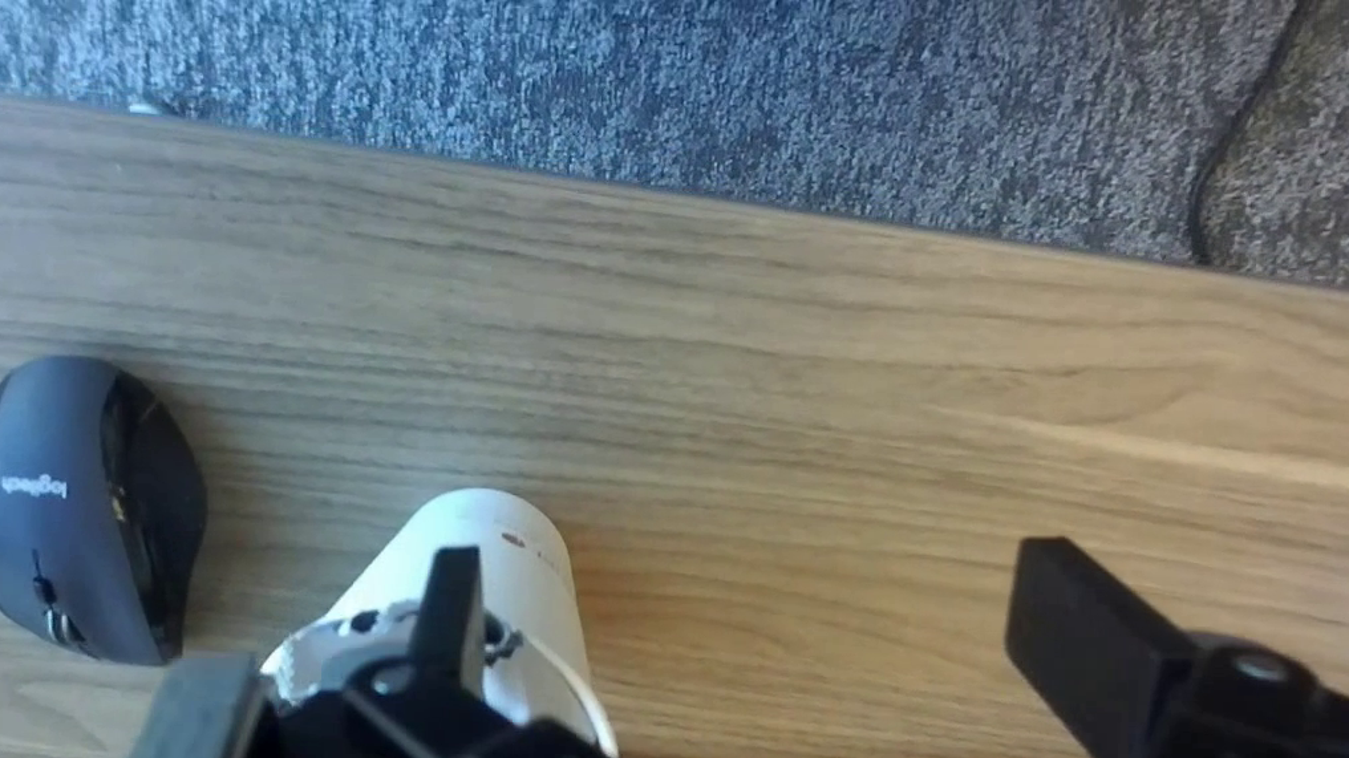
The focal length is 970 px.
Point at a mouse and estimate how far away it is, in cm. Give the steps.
Pixel: (82, 489)
Endpoints: (57, 645), (110, 364)
Span in pixels = √((110 - 57)² + (645 - 364)²) = 286 px
True span ≈ 9.0 cm
Distance from the camera = focal length · true span / span in pixels = 970 · 9.0 / 286 = 30.5 cm
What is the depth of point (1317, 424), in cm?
29.5
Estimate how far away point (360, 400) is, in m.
0.31
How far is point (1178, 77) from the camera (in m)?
0.96
